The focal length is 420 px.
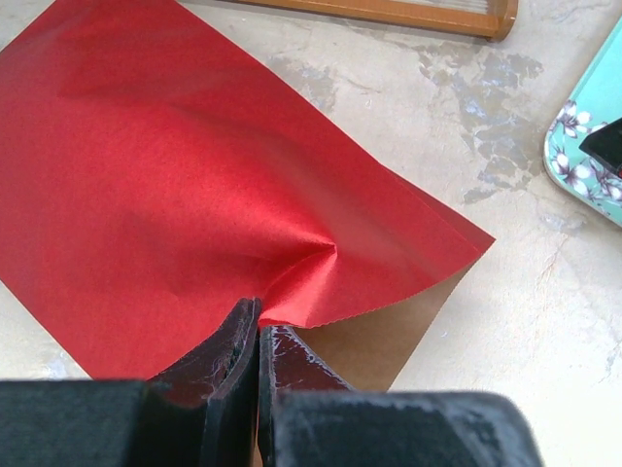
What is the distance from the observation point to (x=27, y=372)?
1.119 feet

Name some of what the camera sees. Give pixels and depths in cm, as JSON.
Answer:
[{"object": "bag", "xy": [137, 175], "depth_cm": 22.9}]

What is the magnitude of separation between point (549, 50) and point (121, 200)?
0.45m

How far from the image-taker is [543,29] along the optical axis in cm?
45.1

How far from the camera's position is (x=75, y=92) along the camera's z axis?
26.1cm

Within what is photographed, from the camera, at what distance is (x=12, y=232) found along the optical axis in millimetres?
261

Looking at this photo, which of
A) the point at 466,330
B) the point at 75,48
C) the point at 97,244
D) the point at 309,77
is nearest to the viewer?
the point at 97,244

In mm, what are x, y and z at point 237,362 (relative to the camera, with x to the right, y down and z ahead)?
(-16, 27, 87)

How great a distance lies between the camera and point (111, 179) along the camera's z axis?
23.5 centimetres

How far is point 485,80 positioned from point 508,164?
0.09 metres

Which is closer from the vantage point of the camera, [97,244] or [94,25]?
[97,244]

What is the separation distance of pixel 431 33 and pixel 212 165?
12.99 inches

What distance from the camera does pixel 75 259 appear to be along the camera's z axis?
0.802 ft

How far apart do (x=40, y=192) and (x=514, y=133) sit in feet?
1.36

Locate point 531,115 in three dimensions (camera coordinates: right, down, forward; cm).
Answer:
(21.8, -11.7, 43.0)

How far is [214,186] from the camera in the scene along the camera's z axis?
210 millimetres

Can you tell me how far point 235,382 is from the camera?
0.244 feet

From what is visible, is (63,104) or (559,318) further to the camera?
(559,318)
